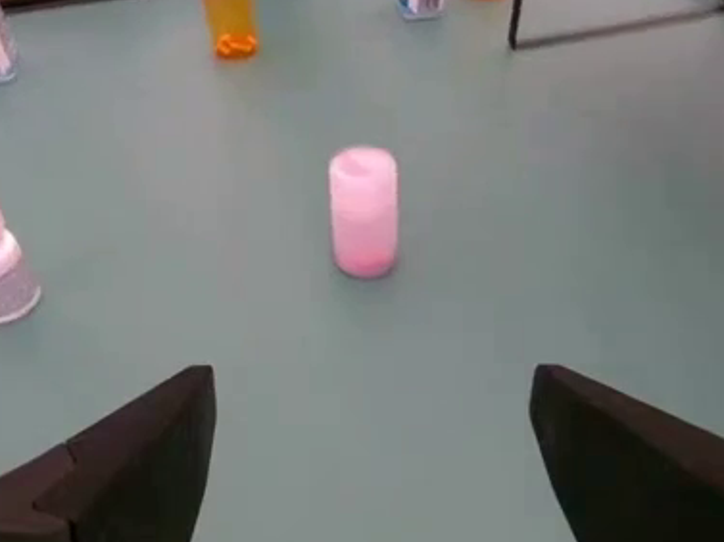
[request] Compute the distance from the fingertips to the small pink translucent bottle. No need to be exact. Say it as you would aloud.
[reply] one hundred ninety-seven millimetres
